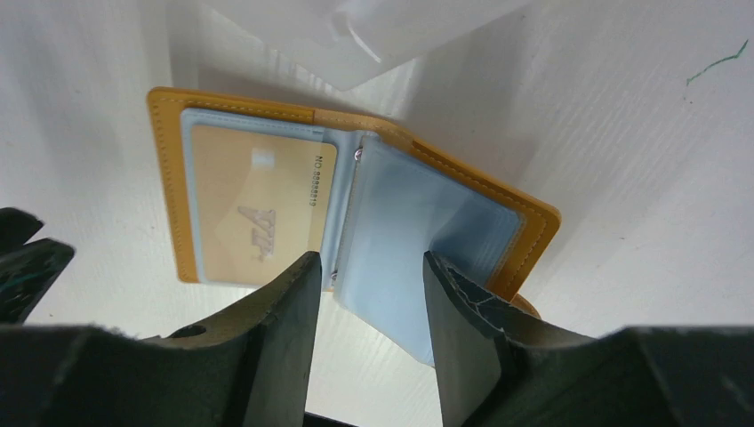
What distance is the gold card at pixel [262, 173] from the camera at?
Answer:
0.150 metres from the camera.
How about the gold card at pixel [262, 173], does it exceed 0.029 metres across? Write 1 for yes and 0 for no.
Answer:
1
